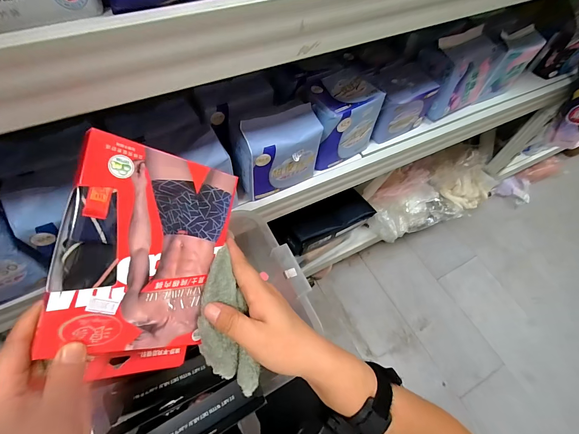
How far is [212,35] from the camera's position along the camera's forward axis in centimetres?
25.6

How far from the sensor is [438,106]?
1.921ft

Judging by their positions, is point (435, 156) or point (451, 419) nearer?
point (451, 419)

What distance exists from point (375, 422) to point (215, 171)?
0.922 ft

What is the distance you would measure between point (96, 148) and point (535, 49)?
2.427ft

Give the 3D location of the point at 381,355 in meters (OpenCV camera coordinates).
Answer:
(0.290, 0.436, 0.941)

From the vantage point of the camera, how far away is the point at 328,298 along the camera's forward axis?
40.77 inches

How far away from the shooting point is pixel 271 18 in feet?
0.87

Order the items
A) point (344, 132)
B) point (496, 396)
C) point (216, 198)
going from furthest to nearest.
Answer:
point (496, 396), point (344, 132), point (216, 198)

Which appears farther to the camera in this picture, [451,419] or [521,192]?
[521,192]

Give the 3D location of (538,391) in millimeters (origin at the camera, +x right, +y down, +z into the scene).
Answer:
(745, 522, 896)

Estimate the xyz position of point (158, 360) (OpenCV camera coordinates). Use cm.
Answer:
(-13.1, 14.4, 30.0)

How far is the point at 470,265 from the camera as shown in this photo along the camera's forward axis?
3.506ft

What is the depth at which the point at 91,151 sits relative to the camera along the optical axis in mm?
225

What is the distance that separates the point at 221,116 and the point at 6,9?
0.893 ft

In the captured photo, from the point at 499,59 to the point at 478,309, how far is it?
2.666ft

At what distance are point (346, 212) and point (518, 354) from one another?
2.424ft

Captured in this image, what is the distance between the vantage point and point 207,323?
0.27m

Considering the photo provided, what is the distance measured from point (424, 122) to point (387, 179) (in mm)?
312

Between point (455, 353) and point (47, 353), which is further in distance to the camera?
point (455, 353)

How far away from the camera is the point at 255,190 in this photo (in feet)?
1.57

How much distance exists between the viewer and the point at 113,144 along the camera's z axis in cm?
23.2

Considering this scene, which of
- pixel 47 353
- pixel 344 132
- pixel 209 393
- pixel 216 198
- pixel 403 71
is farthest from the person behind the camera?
pixel 403 71
